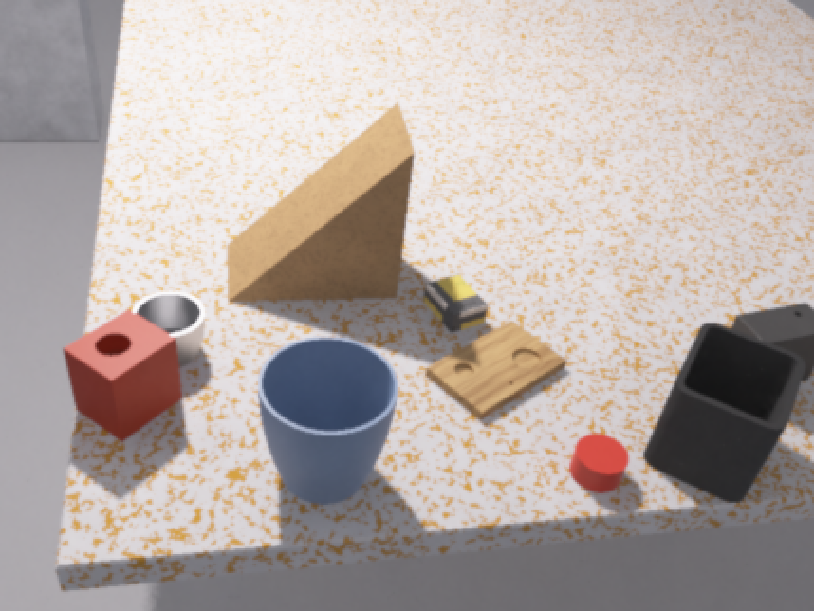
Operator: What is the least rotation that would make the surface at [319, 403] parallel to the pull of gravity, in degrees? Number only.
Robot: 13
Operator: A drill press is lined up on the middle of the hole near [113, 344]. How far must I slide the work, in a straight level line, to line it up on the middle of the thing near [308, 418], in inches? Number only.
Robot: 6.7
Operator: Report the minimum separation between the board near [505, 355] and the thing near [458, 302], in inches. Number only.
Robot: 0.7
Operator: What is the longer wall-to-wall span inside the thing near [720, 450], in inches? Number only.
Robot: 3.4
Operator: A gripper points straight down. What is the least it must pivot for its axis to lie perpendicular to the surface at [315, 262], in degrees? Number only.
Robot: 90
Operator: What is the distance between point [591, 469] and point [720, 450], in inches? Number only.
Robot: 3.8
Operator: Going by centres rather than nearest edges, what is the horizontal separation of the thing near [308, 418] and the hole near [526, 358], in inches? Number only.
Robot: 8.5
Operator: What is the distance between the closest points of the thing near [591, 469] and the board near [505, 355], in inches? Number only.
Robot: 2.9
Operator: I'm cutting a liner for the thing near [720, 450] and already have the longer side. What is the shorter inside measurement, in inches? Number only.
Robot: 2.8
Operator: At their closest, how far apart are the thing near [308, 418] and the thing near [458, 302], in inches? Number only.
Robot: 6.2
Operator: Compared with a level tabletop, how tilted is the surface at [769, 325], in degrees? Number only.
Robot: 0
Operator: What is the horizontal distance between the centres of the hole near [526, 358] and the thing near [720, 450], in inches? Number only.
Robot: 6.5
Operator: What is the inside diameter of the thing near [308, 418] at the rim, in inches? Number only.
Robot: 3.6
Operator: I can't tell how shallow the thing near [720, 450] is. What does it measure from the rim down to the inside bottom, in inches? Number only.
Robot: 3.1
